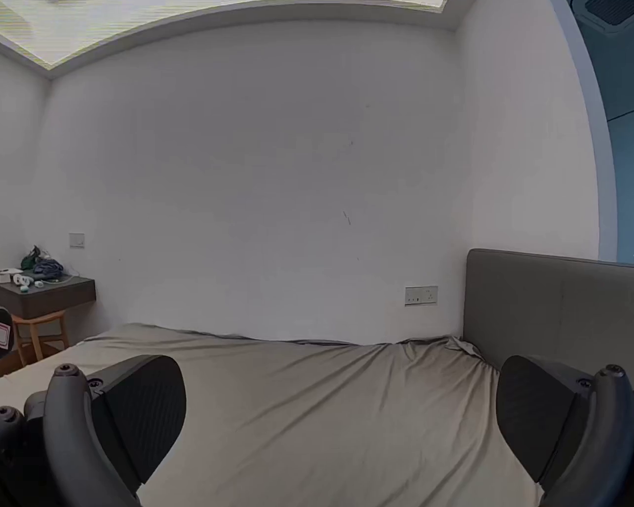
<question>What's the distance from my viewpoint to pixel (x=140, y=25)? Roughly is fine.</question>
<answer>Approximately 1.2 m</answer>
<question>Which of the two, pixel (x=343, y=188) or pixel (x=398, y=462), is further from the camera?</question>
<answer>Pixel (x=343, y=188)</answer>
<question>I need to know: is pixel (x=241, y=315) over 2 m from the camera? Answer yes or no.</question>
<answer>No</answer>
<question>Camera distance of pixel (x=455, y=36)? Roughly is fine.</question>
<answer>Approximately 1.3 m</answer>
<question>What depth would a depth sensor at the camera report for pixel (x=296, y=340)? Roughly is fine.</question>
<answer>Approximately 1.4 m</answer>
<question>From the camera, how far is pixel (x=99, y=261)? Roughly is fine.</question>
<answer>Approximately 1.5 m</answer>
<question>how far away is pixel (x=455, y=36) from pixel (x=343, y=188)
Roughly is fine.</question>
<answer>Approximately 1.3 m</answer>
